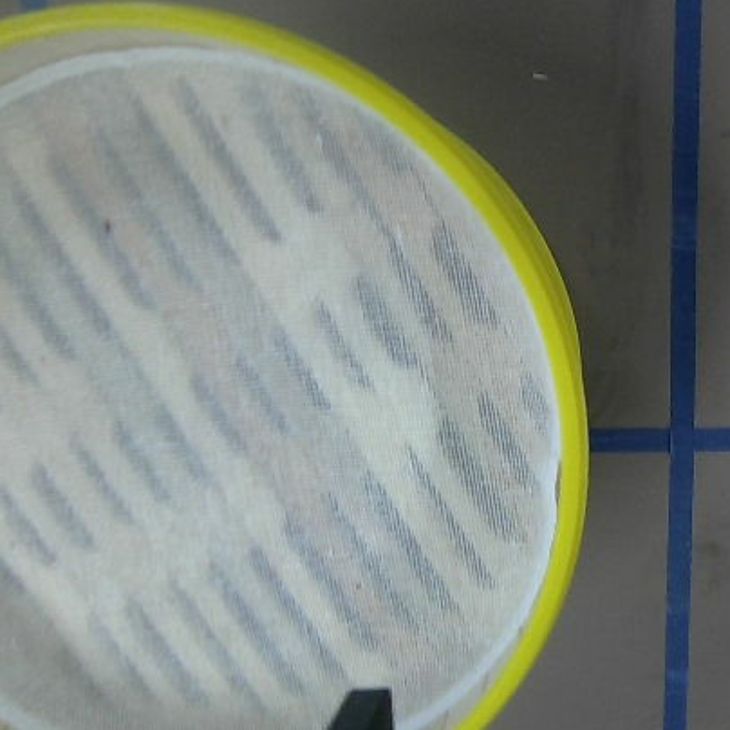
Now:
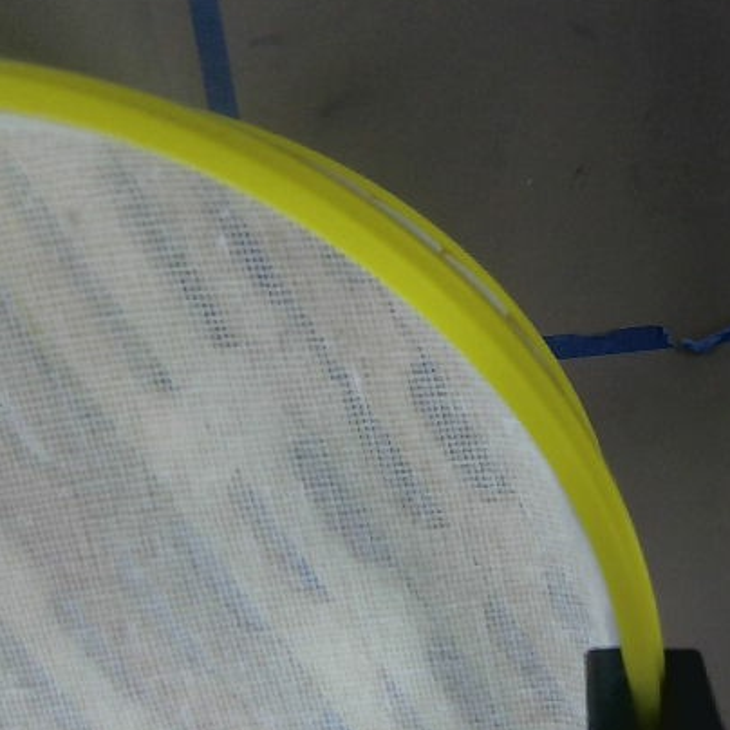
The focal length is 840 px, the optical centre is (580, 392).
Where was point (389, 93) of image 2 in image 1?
out of view
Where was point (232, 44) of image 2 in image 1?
[703, 133]
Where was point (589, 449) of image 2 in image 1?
moved
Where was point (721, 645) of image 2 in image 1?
out of view
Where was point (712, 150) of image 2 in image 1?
out of view
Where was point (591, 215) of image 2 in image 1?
out of view
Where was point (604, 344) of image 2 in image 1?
out of view
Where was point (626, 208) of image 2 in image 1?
out of view
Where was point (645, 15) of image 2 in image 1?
out of view
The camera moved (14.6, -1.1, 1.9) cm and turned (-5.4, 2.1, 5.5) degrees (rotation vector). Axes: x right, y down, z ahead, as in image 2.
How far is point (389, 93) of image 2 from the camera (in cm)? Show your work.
Same point in image 1: out of view, so can't triangulate
Depth by eye ≈ 30.0 cm
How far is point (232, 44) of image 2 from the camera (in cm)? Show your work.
Same point in image 1: (703, 133)
Lens distortion: small
Corrected for the turn = (703, 133) rotated by (5.4, -2.1, -5.5) degrees = (645, 35)
Disparity in x = 645 − 232 = 413 px
Pixels from centre = 645 − 580 = 65 px
Depth = (focal length × move right − pixels from centre × move ahead) ÷ disparity = (840 × 14.6 − 65 × 1.9) ÷ 413 = (12264 − 123.5) ÷ 413 = 12140.5 ÷ 413 = 29.4 cm
